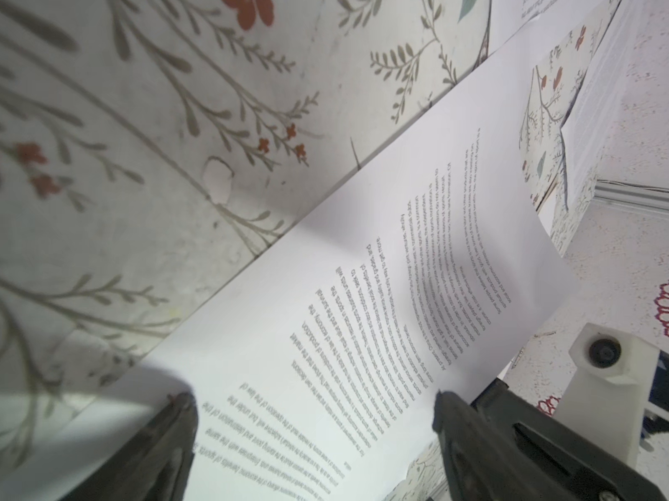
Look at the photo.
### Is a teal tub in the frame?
no

